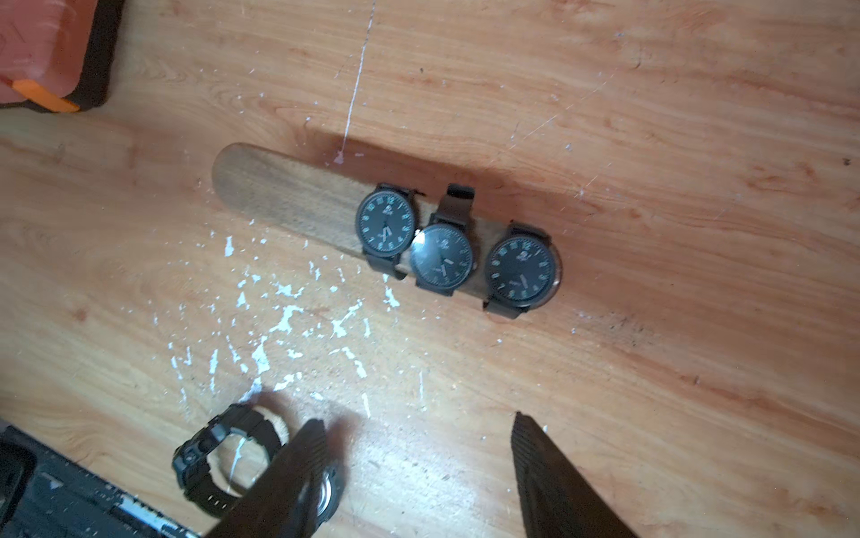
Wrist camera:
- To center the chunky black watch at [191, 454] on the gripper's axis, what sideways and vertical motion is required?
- Left by 6.8 inches, down by 5.2 inches
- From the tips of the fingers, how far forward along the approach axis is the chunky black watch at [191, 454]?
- 3.1 inches
